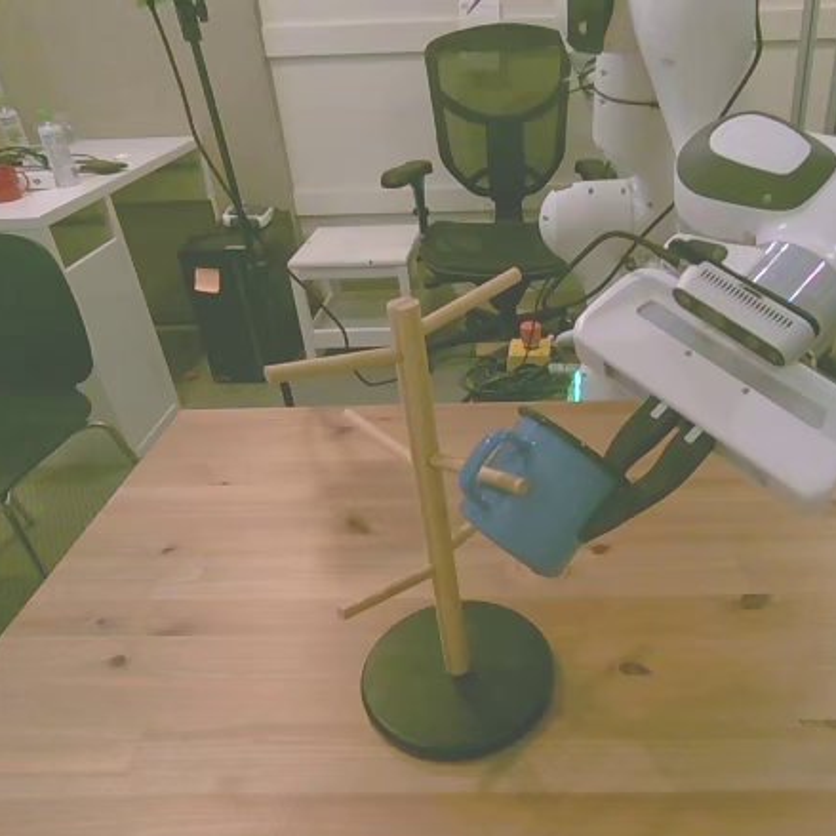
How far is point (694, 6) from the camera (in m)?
0.619
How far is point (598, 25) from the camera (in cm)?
78.0
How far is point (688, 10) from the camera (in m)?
0.621
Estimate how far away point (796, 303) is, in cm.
45.9
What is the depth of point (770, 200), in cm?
49.3
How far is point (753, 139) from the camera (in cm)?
50.8
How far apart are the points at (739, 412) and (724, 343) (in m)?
0.053
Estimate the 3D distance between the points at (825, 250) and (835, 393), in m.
0.092
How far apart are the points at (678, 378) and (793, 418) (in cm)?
7.4
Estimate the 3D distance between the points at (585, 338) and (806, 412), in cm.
15.0
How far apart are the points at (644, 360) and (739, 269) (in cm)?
8.3
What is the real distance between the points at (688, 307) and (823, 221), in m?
0.100
